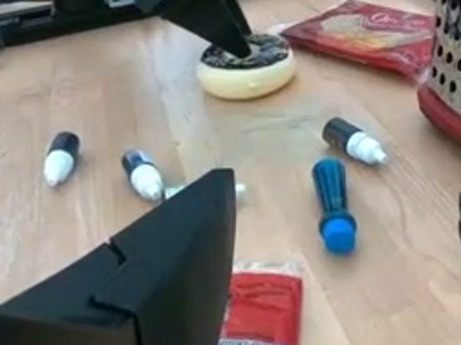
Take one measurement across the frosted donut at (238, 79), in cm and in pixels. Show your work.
True size ≈ 8.0 cm
Edge pixels: (201, 81), (294, 54)
Size in pixels = √((294 − 201)² + (81 − 54)²) = 97 px
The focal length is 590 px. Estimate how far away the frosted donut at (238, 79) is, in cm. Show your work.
Depth = focal length × true size ÷ size in pixels = 590 × 8.0 ÷ 97 = 48.7 cm
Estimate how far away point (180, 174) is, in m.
0.391
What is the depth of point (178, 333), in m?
0.072
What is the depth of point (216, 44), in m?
0.486
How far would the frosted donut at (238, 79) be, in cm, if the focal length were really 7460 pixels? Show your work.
Depth = focal length × true size ÷ size in pixels = 7460 × 8.0 ÷ 97 = 615.3 cm
